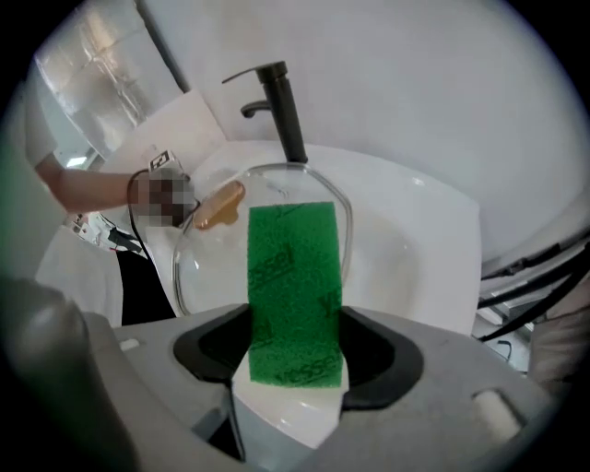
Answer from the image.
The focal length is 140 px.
Which would the camera see as farther away: the point at (330, 160) or the point at (206, 276)? Reply in plain English.
Answer: I think the point at (330, 160).
Which would the camera see as farther away: the point at (234, 138) or the point at (418, 281)? Reply in plain English.
Answer: I think the point at (234, 138).
Which would the camera see as farther away: the point at (322, 300) or the point at (326, 190)? Reply in plain English.
Answer: I think the point at (326, 190).
what's the real distance the point at (418, 281) to the point at (206, 276)
Answer in inches. Reply in plain English.
Answer: About 11.8 inches apart.
